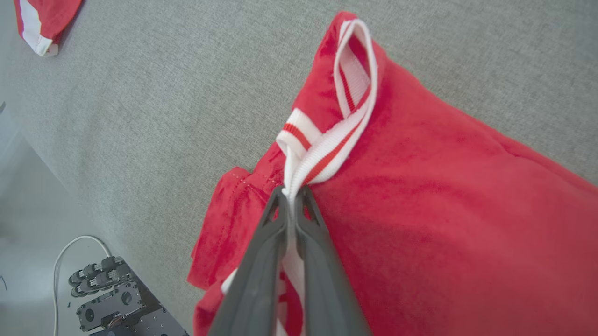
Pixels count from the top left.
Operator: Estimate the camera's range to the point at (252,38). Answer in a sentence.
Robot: I'd say 0.164 meters.
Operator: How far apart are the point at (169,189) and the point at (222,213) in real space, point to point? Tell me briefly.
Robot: Around 0.063 meters, point to point.
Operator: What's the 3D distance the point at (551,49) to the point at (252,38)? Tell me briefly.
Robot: About 0.181 meters, straight-line.
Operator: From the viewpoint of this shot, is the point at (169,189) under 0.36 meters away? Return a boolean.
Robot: true
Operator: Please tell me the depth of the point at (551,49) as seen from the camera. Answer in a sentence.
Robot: I'd say 0.114 meters.
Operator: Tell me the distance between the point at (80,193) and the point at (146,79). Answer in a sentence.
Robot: The distance is about 0.131 meters.
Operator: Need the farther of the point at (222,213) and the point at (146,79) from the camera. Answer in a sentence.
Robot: The point at (146,79) is further.
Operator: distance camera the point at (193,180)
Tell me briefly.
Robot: Roughly 0.173 meters from the viewpoint.
